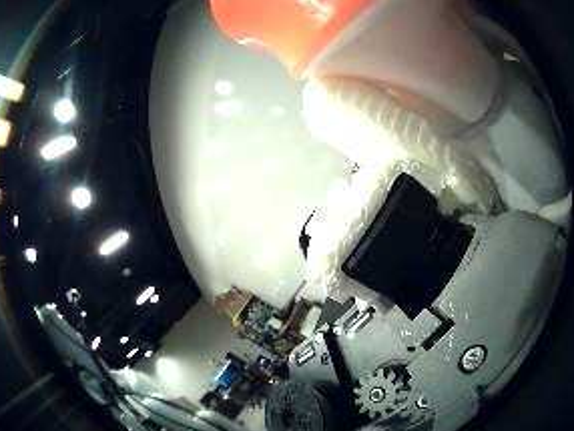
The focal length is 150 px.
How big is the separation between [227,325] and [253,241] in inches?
226.28

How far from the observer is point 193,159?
1391 millimetres

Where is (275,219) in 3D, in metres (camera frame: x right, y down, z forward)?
(-0.090, 0.034, 1.240)

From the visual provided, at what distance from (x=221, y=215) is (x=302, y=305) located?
131.3 cm

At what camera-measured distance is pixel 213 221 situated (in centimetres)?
174.7

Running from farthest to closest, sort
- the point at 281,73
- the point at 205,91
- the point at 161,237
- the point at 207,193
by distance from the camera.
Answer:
1. the point at 161,237
2. the point at 207,193
3. the point at 205,91
4. the point at 281,73

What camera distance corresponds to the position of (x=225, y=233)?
1.755m

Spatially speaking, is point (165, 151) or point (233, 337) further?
point (233, 337)

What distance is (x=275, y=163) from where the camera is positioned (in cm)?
98.3

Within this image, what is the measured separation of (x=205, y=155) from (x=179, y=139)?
21.14 inches

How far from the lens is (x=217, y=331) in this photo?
4.726 m

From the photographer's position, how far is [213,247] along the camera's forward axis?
2119 millimetres

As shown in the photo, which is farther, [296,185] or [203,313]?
[203,313]

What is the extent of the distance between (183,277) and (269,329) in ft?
14.450

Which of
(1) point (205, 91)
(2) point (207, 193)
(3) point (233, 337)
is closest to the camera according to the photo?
(1) point (205, 91)

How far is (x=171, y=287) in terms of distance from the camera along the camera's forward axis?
404.4cm

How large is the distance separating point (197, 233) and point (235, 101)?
2.013 metres

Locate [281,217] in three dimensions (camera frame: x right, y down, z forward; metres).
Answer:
(-0.040, 0.017, 1.196)

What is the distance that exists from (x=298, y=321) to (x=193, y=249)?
92.72 inches

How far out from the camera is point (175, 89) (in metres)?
1.040

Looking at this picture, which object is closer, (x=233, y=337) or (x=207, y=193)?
(x=207, y=193)

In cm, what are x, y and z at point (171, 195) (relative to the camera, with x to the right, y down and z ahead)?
(-192.3, -30.2, 214.8)

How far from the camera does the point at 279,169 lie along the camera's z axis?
99.3 cm
